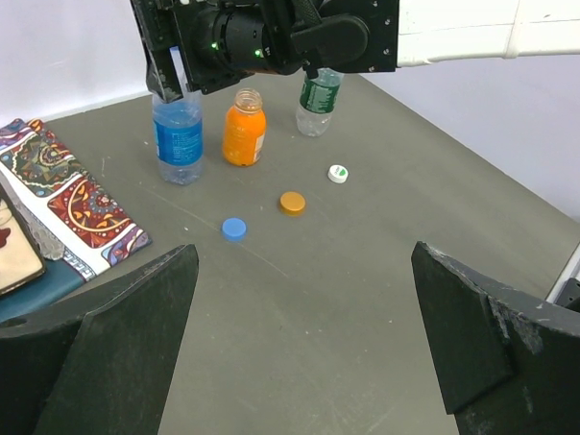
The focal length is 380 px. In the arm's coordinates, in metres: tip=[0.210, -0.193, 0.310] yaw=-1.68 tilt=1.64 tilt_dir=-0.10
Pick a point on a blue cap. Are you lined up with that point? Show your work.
Blue cap: at (234, 228)
Where the gripper would land if lowered straight down: below the picture
Offset right in the picture ≈ -0.041 m
Offset up in the picture ≈ 0.244 m
Picture right, in the arm's axes = (cos(yaw), sin(yaw)) = (cos(-1.68), sin(-1.68)) = (-0.109, -0.994)
Picture up, in the arm's axes = (-sin(yaw), cos(yaw)) = (0.994, -0.109)
Move = offset right × picture right + offset up × picture up = -0.041 × (-0.109, -0.994) + 0.244 × (0.994, -0.109) = (0.247, 0.014) m
Target = tip + move = (0.210, -0.193) + (0.247, 0.014) = (0.457, -0.179) m
Distance to move = √(0.247² + 0.014²) = 0.247 m
Lined up (within 0.02 m)? 0.247 ≥ 0.02, so no
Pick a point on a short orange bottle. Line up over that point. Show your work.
Short orange bottle: at (245, 120)
Where the gripper would land if lowered straight down: below the picture
Offset right in the picture ≈ -0.048 m
Offset up in the picture ≈ 0.381 m
Picture right, in the arm's axes = (cos(yaw), sin(yaw)) = (cos(-1.68), sin(-1.68)) = (-0.109, -0.994)
Picture up, in the arm's axes = (-sin(yaw), cos(yaw)) = (0.994, -0.109)
Move = offset right × picture right + offset up × picture up = -0.048 × (-0.109, -0.994) + 0.381 × (0.994, -0.109) = (0.384, 0.006) m
Target = tip + move = (0.210, -0.193) + (0.384, 0.006) = (0.594, -0.187) m
Distance to move = √(0.384² + 0.006²) = 0.384 m
Lined up to begin with (within 0.02 m)? 0.384 ≥ 0.02, so no
